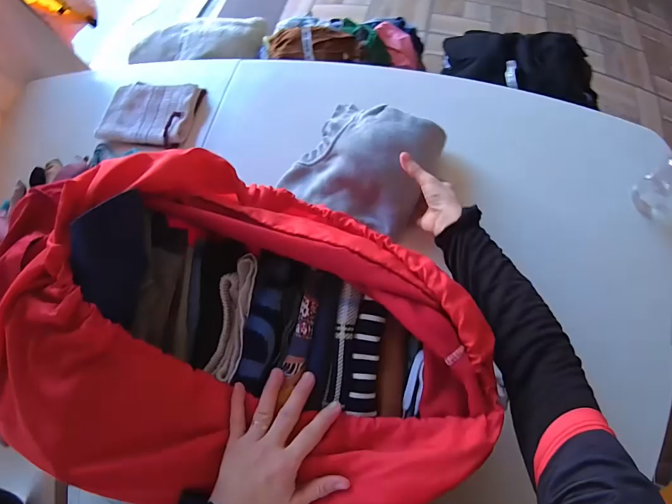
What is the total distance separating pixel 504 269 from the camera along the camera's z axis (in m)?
0.39

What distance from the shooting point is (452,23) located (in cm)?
156.3

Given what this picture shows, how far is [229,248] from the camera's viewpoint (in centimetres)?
40.6

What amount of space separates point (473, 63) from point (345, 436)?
919mm

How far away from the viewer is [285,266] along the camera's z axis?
0.38m

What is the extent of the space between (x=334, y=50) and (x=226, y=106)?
0.33 metres

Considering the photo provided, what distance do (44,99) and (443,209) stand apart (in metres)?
1.50

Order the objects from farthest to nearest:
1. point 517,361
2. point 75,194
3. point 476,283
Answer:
point 476,283 → point 517,361 → point 75,194

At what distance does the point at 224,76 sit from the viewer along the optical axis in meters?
0.73

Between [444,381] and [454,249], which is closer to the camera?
[444,381]

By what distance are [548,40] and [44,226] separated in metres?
1.11

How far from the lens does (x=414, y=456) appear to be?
282mm

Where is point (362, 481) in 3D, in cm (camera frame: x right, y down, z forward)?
(2.1, 19.3, 28.6)

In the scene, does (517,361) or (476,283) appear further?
(476,283)

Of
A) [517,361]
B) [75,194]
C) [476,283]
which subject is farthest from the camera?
[476,283]

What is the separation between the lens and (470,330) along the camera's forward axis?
322 millimetres

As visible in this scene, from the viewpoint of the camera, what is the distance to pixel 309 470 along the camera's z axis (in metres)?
0.30

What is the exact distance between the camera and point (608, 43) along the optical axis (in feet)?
4.71

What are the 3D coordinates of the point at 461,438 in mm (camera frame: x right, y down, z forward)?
(102, 154, 281)

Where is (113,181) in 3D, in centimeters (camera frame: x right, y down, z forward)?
(-20.5, -6.4, 31.0)

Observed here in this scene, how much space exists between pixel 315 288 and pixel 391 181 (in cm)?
24.3

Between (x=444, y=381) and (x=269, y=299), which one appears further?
(x=269, y=299)

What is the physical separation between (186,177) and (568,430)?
39.9cm
